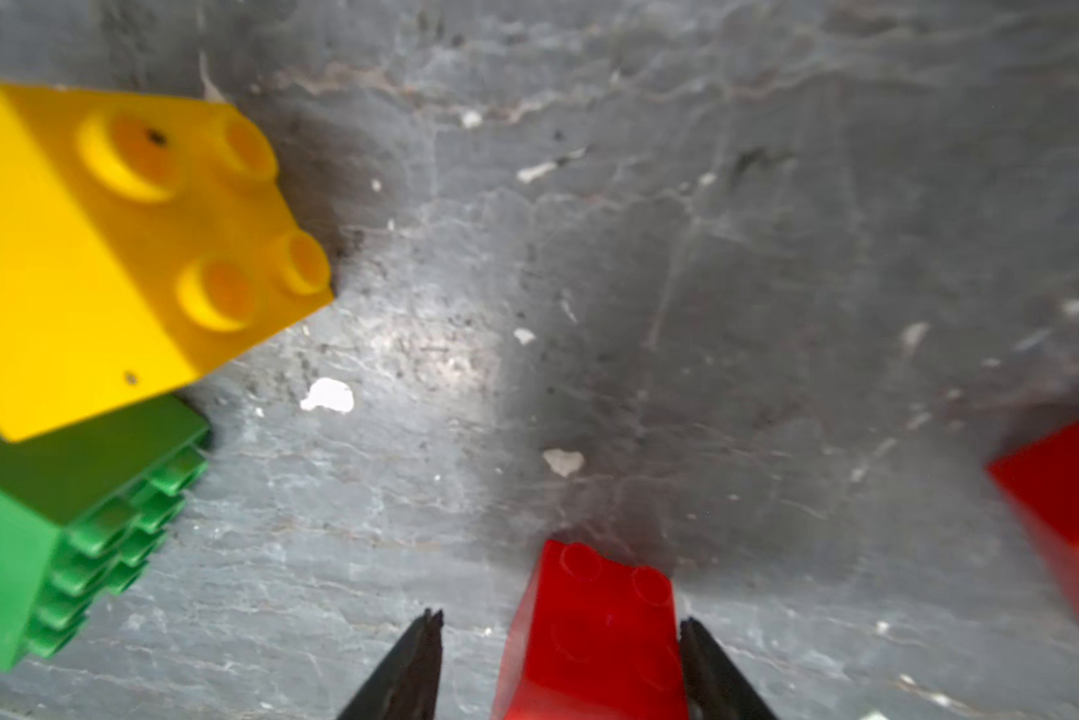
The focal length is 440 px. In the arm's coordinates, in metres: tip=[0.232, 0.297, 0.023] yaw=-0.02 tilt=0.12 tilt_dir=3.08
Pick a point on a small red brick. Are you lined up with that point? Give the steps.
Small red brick: at (589, 647)
Going straight down, the gripper lands at: (566, 640)
Gap right in the picture ≈ 0.006 m
Gap up in the picture ≈ 0.008 m
Picture right, in the arm's axes = (cos(yaw), sin(yaw)) = (cos(-0.02), sin(-0.02)) = (1.000, -0.020)
Picture up, in the arm's axes = (-sin(yaw), cos(yaw)) = (0.020, 1.000)
Move = gap right × picture right + gap up × picture up = 0.006 × (1.000, -0.020) + 0.008 × (0.020, 1.000) = (0.006, 0.008) m
Goal = tip + move = (0.232, 0.297) + (0.006, 0.008) = (0.238, 0.305) m
Distance to move = √(0.006² + 0.008²) = 0.010 m
Lined up (within 0.02 m)? 0.010 < 0.02, so yes
